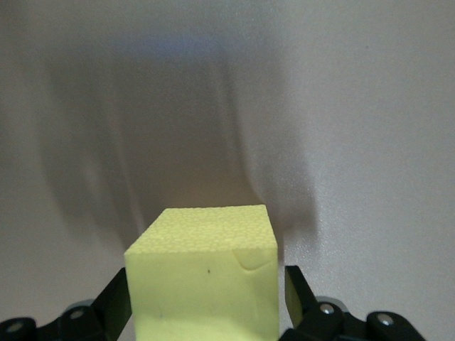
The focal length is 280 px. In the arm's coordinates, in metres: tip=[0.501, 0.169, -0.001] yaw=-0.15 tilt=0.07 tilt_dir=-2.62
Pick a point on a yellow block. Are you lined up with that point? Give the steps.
Yellow block: at (202, 283)
Where the gripper would land: (212, 267)
Gap right in the picture ≈ 0.004 m
Gap up in the picture ≈ 0.026 m (measured in the arm's xy plane; from this camera angle, the point appears below the landing spot)
Picture right, in the arm's axes = (cos(yaw), sin(yaw)) = (cos(-0.15), sin(-0.15)) = (0.989, -0.149)
Picture up, in the arm's axes = (-sin(yaw), cos(yaw)) = (0.149, 0.989)
Move = gap right * picture right + gap up * picture up = 0.004 * (0.989, -0.149) + 0.026 * (0.149, 0.989) = (0.008, 0.025) m
Goal = tip + move = (0.501, 0.169) + (0.008, 0.025) = (0.509, 0.194) m
Length of the move = sqrt(0.008^2 + 0.025^2) = 0.026 m
Lined up (within 0.02 m)? 0.026 >= 0.02, so no
